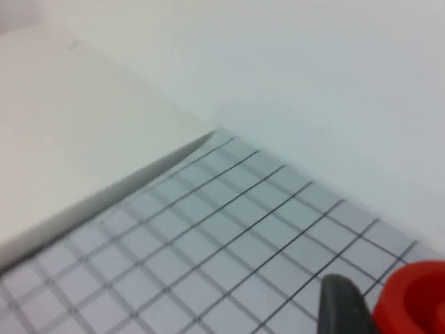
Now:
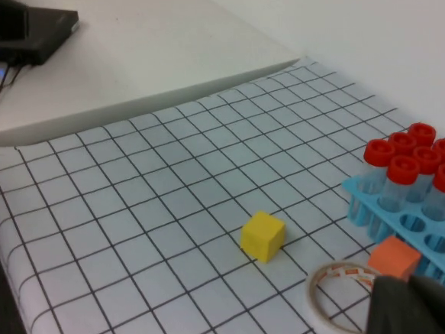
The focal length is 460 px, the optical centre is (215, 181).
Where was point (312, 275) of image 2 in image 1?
out of view
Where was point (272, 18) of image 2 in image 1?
[168, 80]
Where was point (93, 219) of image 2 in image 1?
out of view
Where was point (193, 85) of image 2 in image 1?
[69, 204]
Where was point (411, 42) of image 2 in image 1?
[347, 117]
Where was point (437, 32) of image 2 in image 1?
[382, 106]
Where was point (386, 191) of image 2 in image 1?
out of view
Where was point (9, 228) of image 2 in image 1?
out of view
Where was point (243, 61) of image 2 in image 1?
[137, 149]
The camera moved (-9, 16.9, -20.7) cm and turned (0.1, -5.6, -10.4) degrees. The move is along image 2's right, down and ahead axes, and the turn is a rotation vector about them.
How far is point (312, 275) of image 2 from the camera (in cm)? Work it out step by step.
Match in image 1: out of view, so can't triangulate
Depth ~ 44.1 cm
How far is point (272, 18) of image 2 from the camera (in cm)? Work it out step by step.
Match in image 1: (168, 80)
Lens distortion: small
Corrected for the turn = (168, 80) rotated by (-0.1, 5.6, 10.4) degrees = (232, 78)
Parallax in y = 78 - 18 = 60 px
Pixels from centre = 78 - 181 = -103 px
Depth = (focal length * move down - pixels from centre * move ahead) / parallax = (460 * 16.9 - (-103) * (-20.7)) / 60 = (7774 - 2132.1) / 60 = 5641.9 / 60 = 94.0 cm
